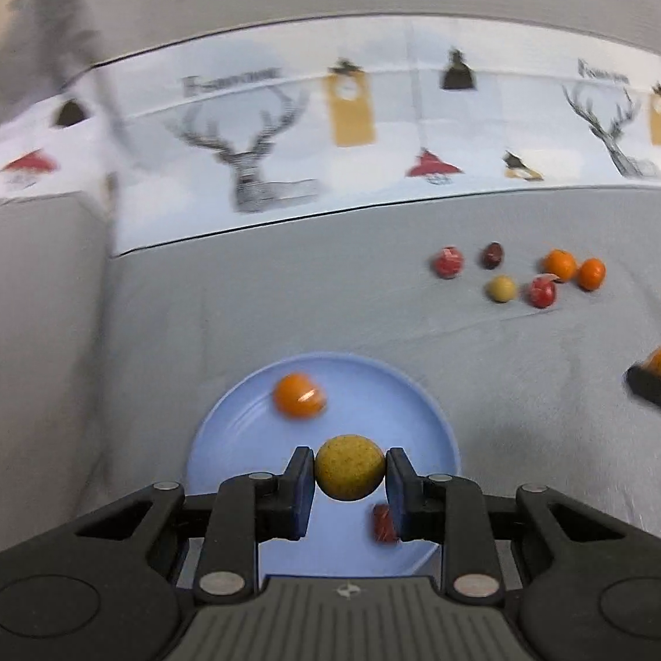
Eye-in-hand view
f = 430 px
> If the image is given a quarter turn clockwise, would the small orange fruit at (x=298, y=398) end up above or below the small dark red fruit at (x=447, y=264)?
above
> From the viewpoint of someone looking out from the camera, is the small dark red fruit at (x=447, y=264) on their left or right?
right
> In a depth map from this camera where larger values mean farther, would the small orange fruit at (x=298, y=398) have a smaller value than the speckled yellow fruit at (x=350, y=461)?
no
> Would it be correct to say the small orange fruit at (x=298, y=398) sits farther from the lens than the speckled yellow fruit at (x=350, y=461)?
yes
